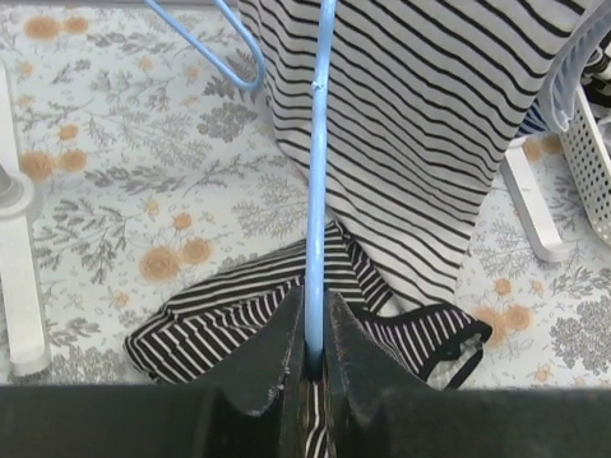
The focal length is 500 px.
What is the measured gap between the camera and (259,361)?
9.0 centimetres

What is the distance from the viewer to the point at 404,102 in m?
0.46

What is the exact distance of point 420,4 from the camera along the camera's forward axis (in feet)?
1.23

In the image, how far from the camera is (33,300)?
477 millimetres

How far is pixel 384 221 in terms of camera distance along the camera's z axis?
0.57 meters

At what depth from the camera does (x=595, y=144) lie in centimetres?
58.2

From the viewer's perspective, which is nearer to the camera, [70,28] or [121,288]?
[121,288]

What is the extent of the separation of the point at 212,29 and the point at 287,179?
0.24 metres

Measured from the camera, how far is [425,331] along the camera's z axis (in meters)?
0.52

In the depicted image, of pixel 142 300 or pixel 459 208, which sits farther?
pixel 459 208

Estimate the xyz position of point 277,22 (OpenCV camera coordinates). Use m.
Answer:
(-0.026, -0.195, 0.478)

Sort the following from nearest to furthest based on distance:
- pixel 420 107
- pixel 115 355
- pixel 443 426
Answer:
pixel 443 426
pixel 420 107
pixel 115 355

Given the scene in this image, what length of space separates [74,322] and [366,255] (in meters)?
0.30

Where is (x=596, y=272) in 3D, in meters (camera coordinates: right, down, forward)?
(0.361, 0.054, 0.604)

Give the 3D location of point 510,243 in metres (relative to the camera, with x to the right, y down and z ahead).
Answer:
(0.252, 0.017, 0.604)

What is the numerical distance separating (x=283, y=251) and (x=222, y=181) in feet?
0.39

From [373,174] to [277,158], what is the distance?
11.7 cm

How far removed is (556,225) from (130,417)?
0.68m

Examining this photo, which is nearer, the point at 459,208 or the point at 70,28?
the point at 459,208

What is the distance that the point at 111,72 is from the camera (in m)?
0.62

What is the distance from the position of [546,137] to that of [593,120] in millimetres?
94

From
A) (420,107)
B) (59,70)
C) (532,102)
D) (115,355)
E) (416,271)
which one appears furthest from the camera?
(59,70)

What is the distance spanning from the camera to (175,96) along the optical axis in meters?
0.62
